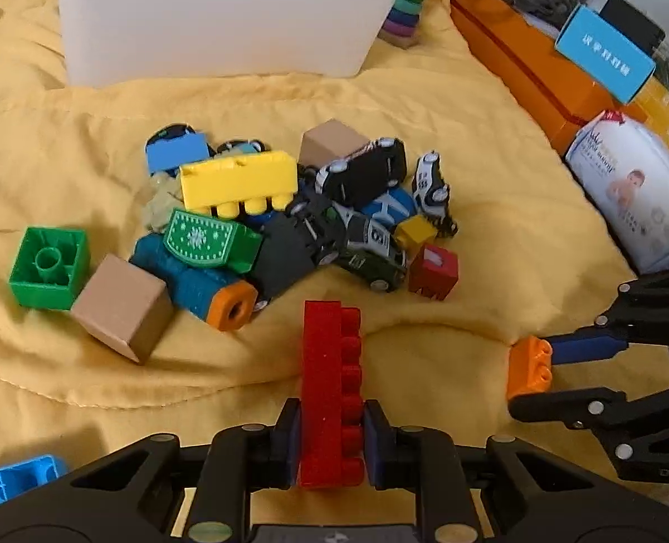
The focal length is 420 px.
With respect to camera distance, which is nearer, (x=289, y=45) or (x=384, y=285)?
(x=384, y=285)

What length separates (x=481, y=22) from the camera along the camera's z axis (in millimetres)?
442

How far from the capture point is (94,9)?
18.0 centimetres

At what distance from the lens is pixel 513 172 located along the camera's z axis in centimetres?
30.8

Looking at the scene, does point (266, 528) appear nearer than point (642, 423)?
Yes

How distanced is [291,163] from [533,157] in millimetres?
262

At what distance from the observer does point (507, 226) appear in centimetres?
26.1

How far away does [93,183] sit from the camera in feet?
0.611

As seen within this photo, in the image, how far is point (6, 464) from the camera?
0.106 meters

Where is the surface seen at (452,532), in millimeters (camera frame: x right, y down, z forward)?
(20, 42, 56)

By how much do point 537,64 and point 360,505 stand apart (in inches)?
17.46

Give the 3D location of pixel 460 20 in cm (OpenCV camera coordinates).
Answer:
(16.9, -34.6, 47.4)

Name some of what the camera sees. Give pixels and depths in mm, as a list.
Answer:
- wipes pack (638, 200): 309 mm
- white plastic bin (226, 5): 219 mm
- long red brick (330, 389): 138 mm
- green brick (48, 269): 138 mm
- red cube (433, 272): 197 mm
- wooden cube (123, 308): 135 mm

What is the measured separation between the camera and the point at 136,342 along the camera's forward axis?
13.6 cm

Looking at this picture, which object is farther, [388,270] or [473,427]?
[388,270]

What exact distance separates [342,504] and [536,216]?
240 mm

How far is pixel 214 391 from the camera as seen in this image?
0.491ft

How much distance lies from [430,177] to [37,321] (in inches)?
8.31
